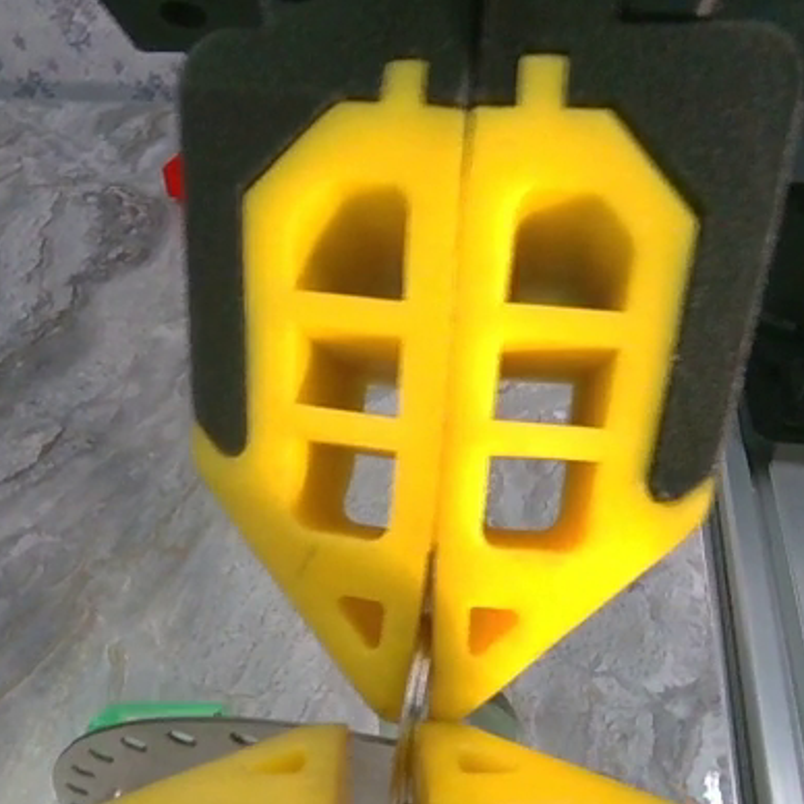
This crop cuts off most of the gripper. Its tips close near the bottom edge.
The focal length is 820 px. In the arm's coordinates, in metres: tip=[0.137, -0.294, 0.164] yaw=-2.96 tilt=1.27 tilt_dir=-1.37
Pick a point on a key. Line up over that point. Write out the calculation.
Key: pixel (423, 747)
Where the gripper would land: (375, 767)
Offset right in the image ≈ 0.005 m
Offset up in the image ≈ -0.004 m
Image right, in the arm's axes = (cos(yaw), sin(yaw)) = (cos(-2.96), sin(-2.96)) = (-0.984, -0.181)
Image up, in the arm's axes = (-sin(yaw), cos(yaw)) = (0.181, -0.984)
Move = offset right * image right + offset up * image up = 0.005 * (-0.984, -0.181) + (-0.004) * (0.181, -0.984) = (-0.006, 0.003) m
Target = tip + move = (0.137, -0.294) + (-0.006, 0.003) = (0.131, -0.291) m
Distance to move = sqrt((-0.006)^2 + 0.003^2) = 0.007 m
Lined up before moving (within 0.02 m)? 0.007 < 0.02, so yes
